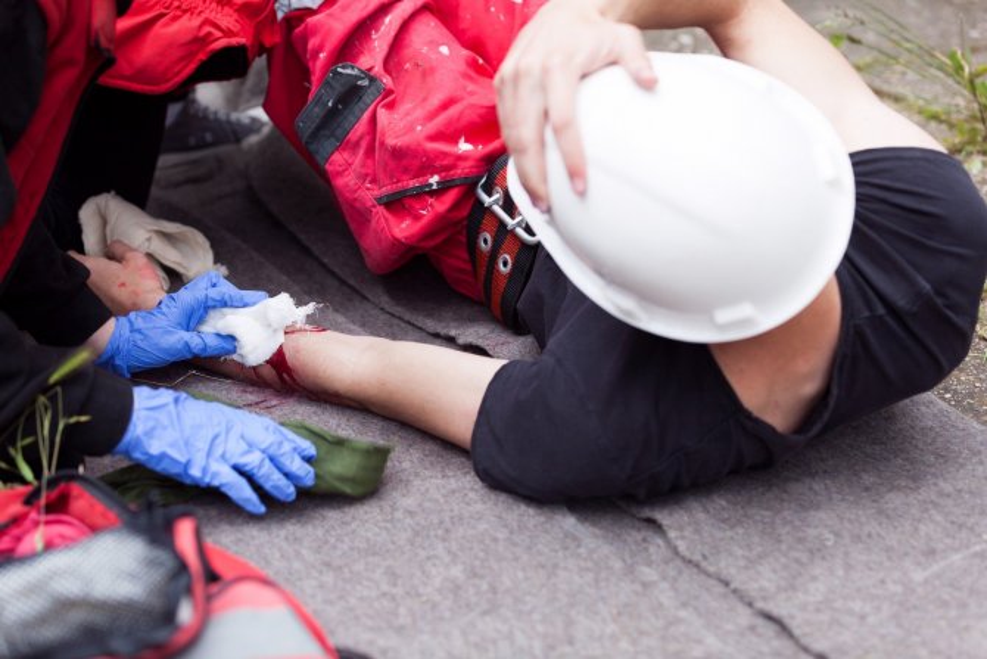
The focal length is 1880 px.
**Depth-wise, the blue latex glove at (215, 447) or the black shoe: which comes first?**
the blue latex glove

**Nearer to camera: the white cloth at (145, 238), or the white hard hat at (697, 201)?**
the white hard hat

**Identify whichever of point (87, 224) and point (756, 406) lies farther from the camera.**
point (87, 224)

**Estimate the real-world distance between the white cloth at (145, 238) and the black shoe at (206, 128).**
roughly 1.3 feet

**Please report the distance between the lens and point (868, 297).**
roughly 5.3 feet

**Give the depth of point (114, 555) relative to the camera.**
roughly 4.6 feet

